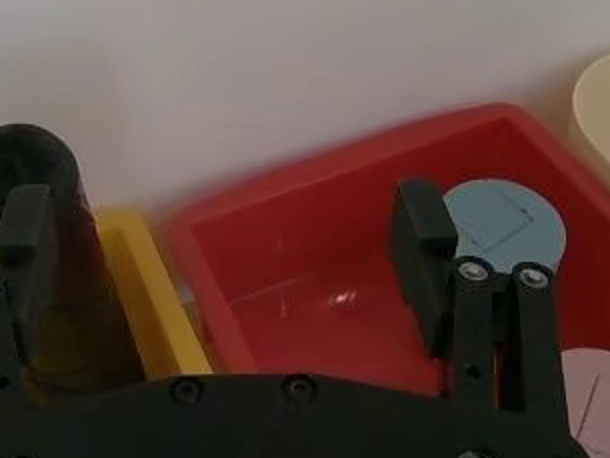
Prompt: How far is the spot at column 189, row 249 from me, looking through this camera, in inches?
Response: 13.4

Prompt: Distance to the spot at column 605, row 57 exceeds distance to the spot at column 439, row 429 by how much, in inches?
Response: 12.1

Prompt: distance camera the spot at column 347, row 103
Measure in inches.
Response: 14.0

Prompt: Determine whether the spot at column 243, row 43 or the spot at column 551, row 85 is closer to the camera.
Response: spot at column 243, row 43

Prompt: What's the depth of the spot at column 581, row 173 in this frame, in inches?
Response: 14.5

